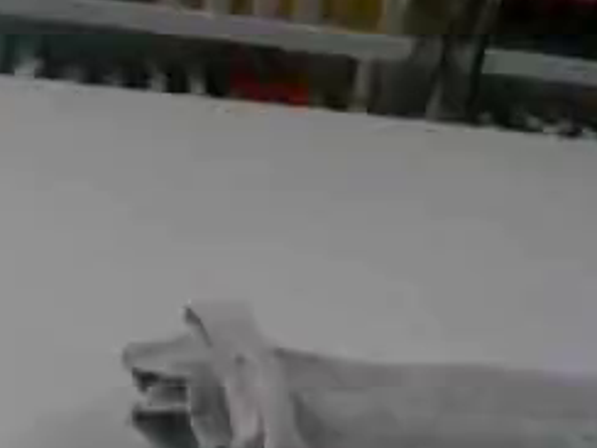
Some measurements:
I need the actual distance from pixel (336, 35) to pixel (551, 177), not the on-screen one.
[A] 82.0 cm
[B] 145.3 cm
A
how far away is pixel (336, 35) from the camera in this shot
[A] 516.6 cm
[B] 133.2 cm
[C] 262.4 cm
B
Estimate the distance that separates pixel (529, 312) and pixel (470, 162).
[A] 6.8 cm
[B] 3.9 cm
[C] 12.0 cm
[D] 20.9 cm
D
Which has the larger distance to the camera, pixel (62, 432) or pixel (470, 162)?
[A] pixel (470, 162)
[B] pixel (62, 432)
A
